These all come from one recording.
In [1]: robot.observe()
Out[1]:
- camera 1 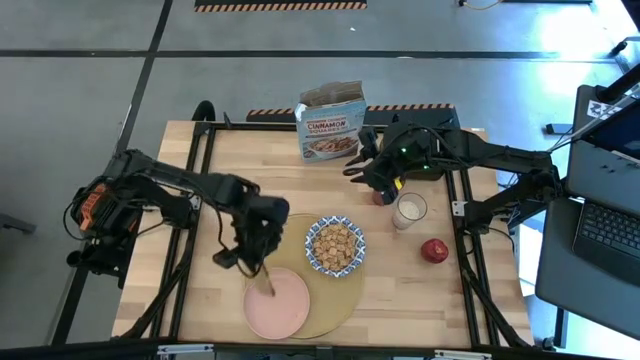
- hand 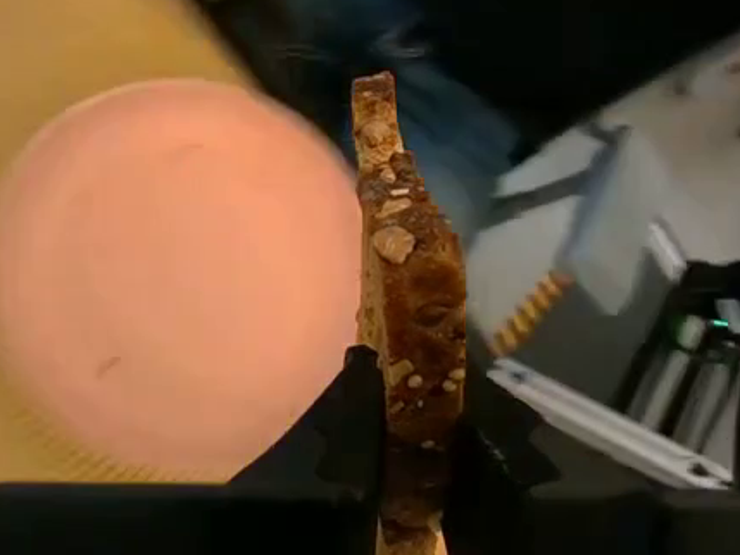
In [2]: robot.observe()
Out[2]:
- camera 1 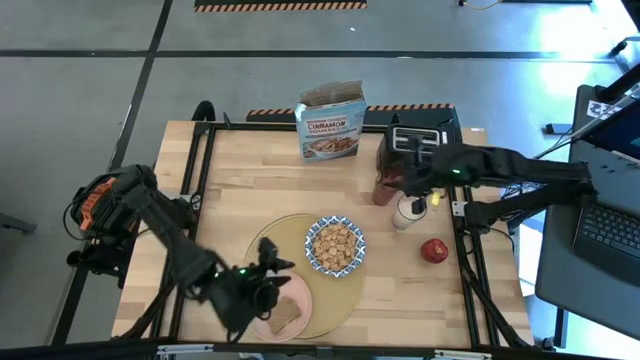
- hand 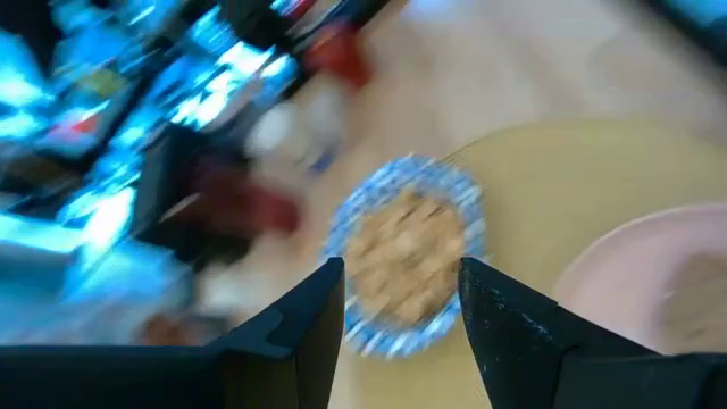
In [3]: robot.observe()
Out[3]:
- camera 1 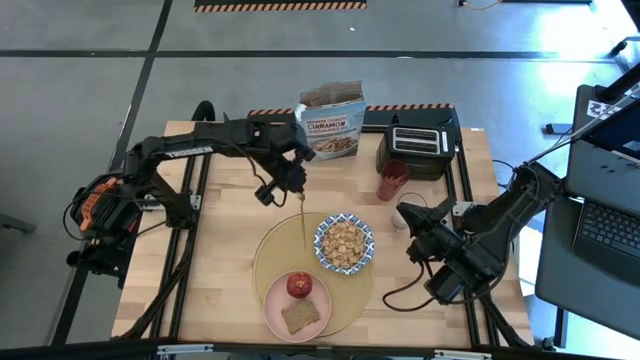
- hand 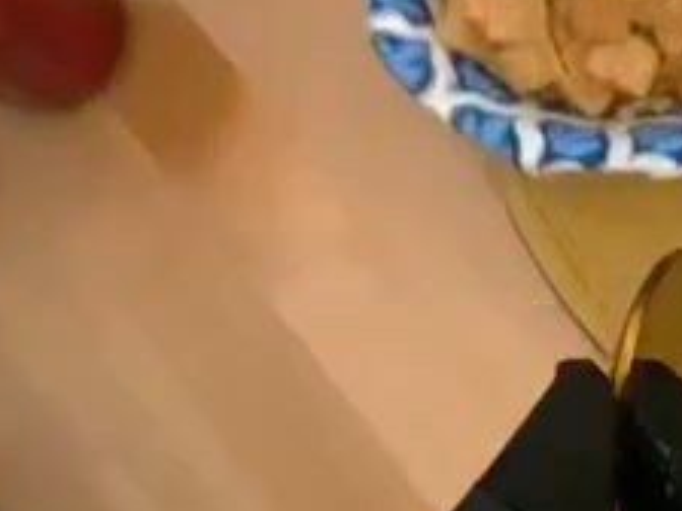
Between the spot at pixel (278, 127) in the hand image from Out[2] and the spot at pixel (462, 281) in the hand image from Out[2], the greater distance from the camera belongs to the spot at pixel (278, 127) in the hand image from Out[2].
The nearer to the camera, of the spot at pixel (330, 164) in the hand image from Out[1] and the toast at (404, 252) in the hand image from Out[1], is the toast at (404, 252) in the hand image from Out[1].
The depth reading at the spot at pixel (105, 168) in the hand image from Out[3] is 41.6 centimetres.
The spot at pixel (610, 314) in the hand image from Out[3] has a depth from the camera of 32.7 centimetres.
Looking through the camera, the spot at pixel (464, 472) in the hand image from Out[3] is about 34.2 centimetres away.
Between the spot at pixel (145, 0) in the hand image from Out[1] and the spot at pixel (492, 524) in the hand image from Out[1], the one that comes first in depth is the spot at pixel (492, 524) in the hand image from Out[1].
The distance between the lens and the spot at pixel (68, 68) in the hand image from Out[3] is 38.9 centimetres.
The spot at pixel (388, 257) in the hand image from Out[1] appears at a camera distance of 7.2 centimetres.
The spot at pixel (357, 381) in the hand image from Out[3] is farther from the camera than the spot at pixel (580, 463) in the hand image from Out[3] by 28.6 centimetres.
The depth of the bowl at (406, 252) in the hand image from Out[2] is 34.4 centimetres.
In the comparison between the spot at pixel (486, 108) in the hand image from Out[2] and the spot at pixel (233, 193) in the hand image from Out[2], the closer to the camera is the spot at pixel (486, 108) in the hand image from Out[2].
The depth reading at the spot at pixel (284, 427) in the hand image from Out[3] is 37.0 centimetres.
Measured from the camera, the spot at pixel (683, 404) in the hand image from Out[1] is 50.6 centimetres away.
